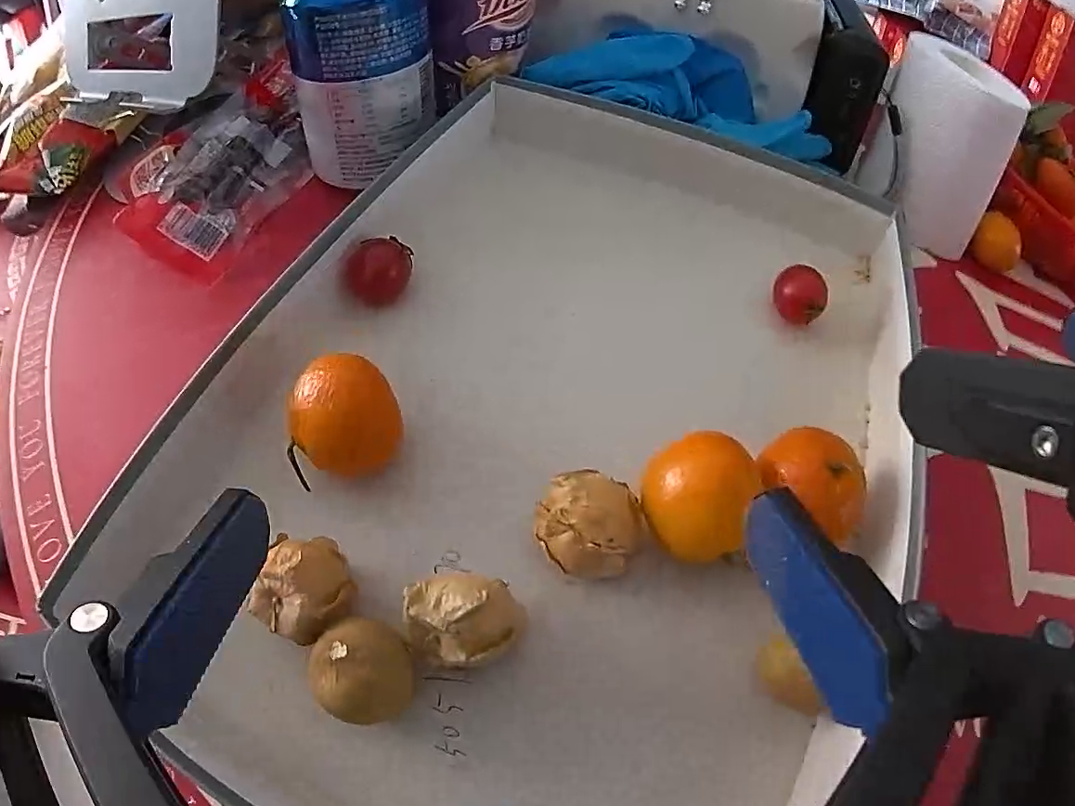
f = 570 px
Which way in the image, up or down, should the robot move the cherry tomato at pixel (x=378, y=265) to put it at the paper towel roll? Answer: up
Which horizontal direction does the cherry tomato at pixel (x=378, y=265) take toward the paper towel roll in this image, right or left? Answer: right
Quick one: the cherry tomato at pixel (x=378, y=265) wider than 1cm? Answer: Yes
